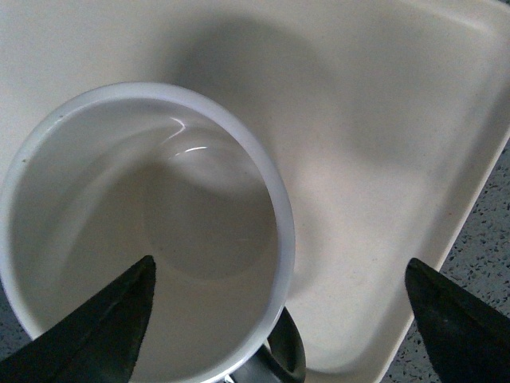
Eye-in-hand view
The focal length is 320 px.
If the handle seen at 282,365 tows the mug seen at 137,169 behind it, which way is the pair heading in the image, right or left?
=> right
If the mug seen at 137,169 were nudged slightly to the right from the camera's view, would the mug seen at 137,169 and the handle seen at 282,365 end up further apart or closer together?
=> closer together
